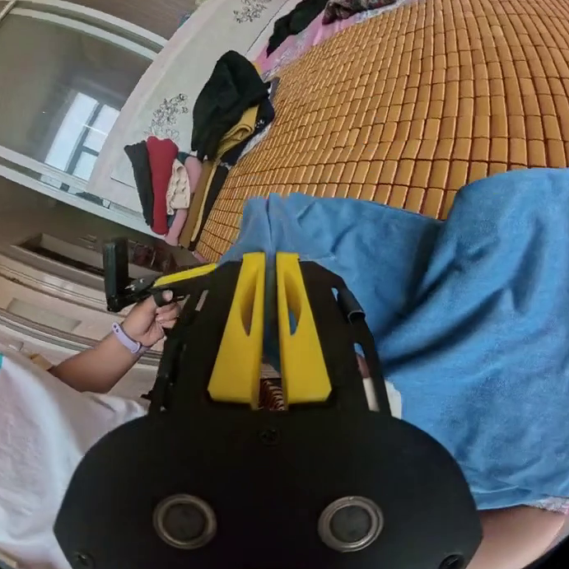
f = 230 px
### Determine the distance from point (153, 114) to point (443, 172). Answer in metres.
1.225 metres.

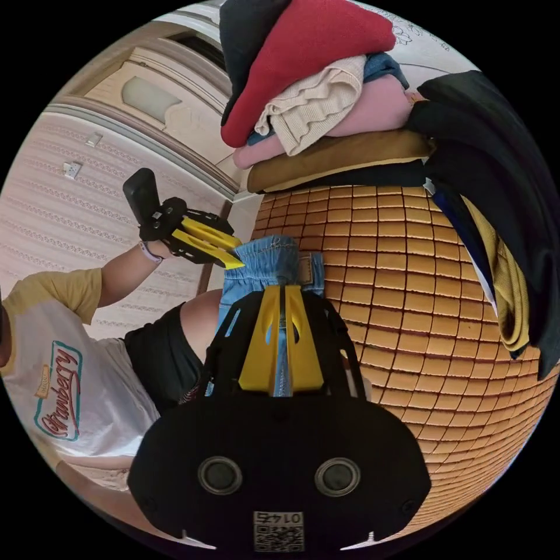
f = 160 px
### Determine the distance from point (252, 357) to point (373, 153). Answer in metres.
0.339 metres.

